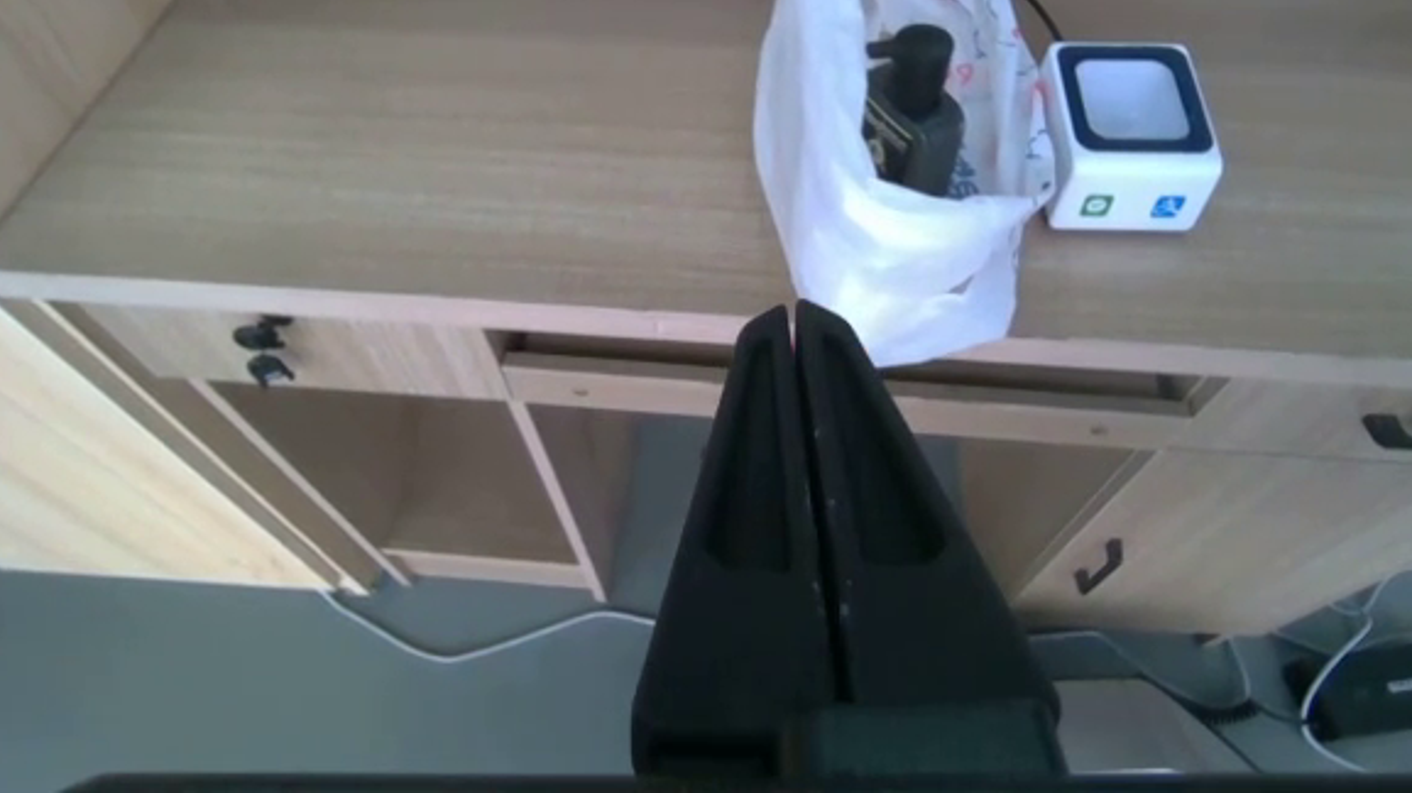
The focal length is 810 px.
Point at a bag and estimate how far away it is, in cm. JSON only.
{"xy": [899, 253], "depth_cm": 39.0}
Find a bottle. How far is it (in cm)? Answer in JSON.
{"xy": [911, 108], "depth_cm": 43.9}
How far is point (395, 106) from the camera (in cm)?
59.6
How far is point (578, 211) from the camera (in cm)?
53.5
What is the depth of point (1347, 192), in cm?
54.5
